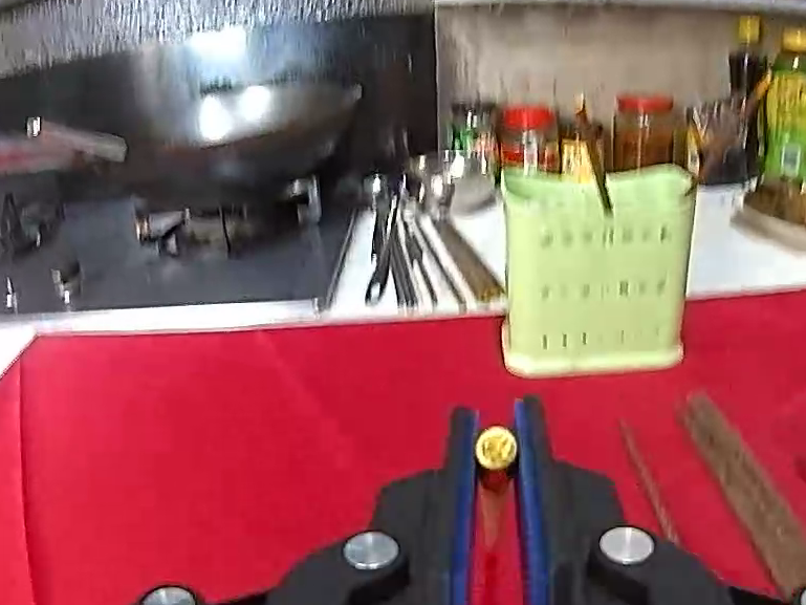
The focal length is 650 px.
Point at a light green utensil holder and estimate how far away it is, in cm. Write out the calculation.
Pixel: (596, 288)
Opposite edges: (506, 271), (687, 271)
Size in pixels = 687 - 506 = 181 px
Real size ≈ 13.3 cm
Depth = focal length × real size / size in pixels = 650 × 13.3 / 181 = 47.8 cm
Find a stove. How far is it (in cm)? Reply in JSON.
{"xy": [265, 237], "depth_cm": 74.1}
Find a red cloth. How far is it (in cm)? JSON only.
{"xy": [113, 469], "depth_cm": 37.5}
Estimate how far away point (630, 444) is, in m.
0.400
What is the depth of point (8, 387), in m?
0.451
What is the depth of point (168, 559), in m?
0.309
